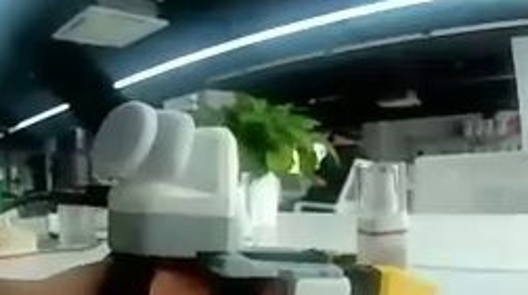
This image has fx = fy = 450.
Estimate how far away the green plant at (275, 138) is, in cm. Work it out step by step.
Actual size ≈ 20.2 cm
Edges: (248, 95), (296, 172)
Size in the image = √((296 − 248)² + (172 − 95)²) = 91 px
Distance = focal length × actual size ÷ size in the image = 450 × 20.2 ÷ 91 = 99.9 cm
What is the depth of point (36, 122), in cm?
503.3
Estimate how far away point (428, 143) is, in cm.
519.7
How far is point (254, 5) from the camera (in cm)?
380.6
